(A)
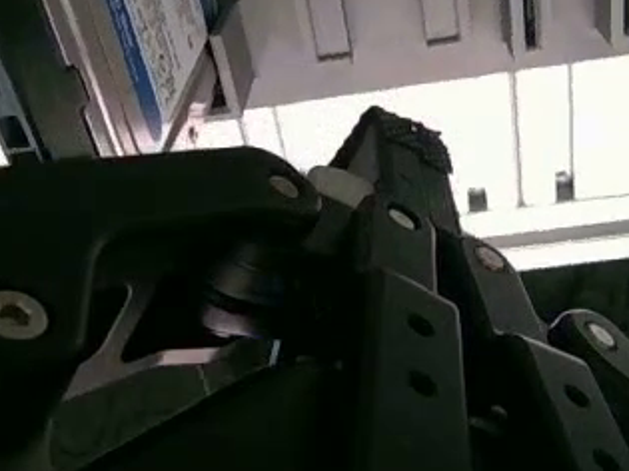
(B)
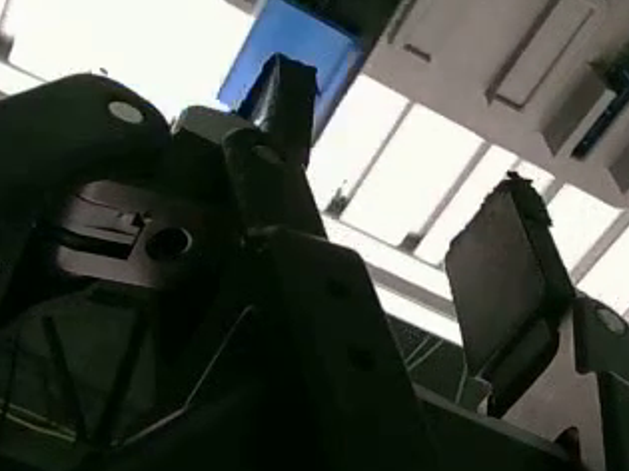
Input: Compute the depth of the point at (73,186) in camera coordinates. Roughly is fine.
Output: ~92 mm
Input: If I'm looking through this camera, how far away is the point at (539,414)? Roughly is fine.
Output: ~108 mm
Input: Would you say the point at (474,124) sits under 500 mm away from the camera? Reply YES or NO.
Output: YES
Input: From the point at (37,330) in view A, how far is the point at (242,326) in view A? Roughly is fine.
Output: ~41 mm
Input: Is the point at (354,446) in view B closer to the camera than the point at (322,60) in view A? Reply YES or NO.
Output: YES
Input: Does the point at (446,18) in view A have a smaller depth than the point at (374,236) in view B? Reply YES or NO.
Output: YES
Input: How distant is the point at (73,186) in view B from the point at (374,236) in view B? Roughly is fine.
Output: ~286 mm
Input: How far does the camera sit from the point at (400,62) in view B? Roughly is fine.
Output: ~314 mm
